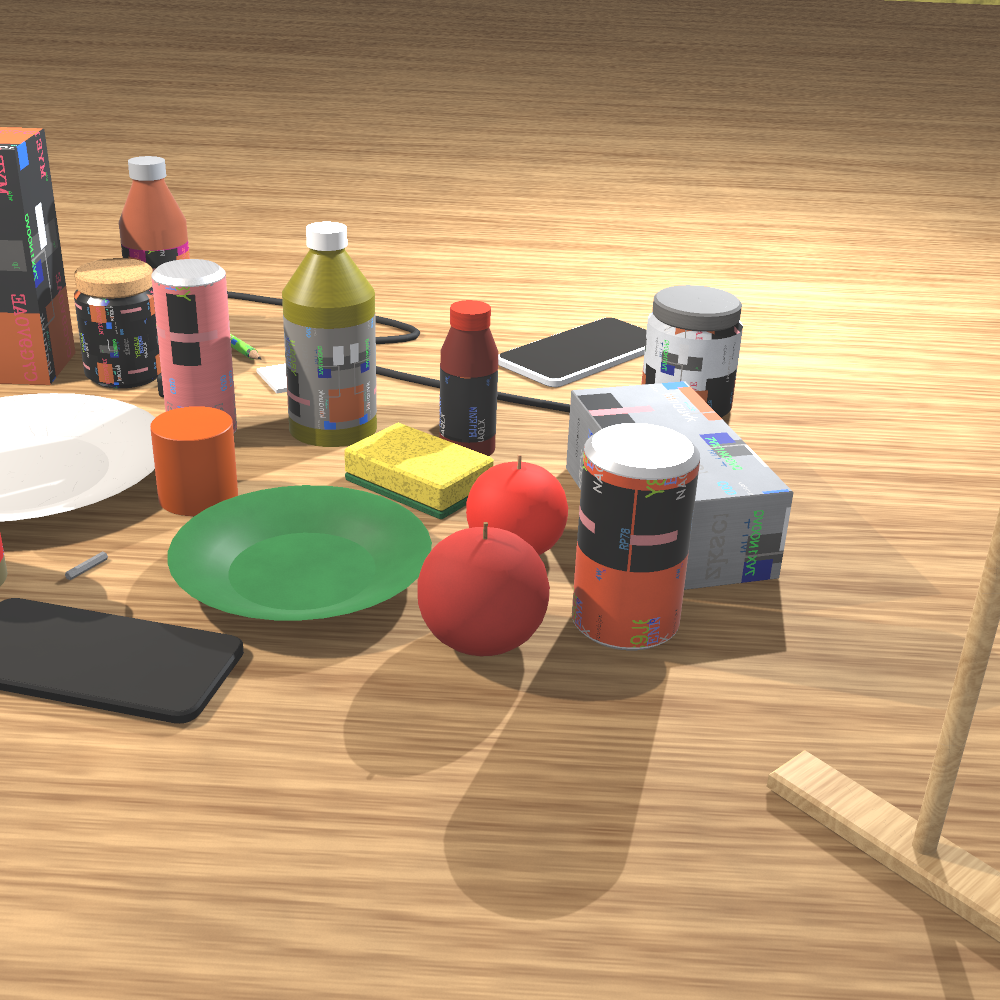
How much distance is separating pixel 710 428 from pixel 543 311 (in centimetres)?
41.9

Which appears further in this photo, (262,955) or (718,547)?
(718,547)

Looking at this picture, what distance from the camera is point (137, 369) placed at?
1.04m

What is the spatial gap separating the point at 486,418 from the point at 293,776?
0.38m

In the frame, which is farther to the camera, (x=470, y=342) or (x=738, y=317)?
(x=738, y=317)

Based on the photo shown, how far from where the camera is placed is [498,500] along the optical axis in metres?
0.79

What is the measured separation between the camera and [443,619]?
0.70 m

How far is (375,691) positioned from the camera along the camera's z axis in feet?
2.29

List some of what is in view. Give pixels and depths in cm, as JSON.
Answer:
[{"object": "jar", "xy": [117, 322], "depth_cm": 101.1}]

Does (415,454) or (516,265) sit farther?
(516,265)

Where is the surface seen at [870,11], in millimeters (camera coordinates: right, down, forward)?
(1012, -1334, 3395)

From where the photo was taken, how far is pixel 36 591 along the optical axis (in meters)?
0.77

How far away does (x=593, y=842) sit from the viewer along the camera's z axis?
600 mm

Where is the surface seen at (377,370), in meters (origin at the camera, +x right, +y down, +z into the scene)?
(-0.107, -0.113, 1.085)

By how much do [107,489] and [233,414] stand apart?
5.25 inches

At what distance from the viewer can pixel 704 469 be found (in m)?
0.81

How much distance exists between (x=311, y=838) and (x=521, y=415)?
0.50m

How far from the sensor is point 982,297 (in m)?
1.33
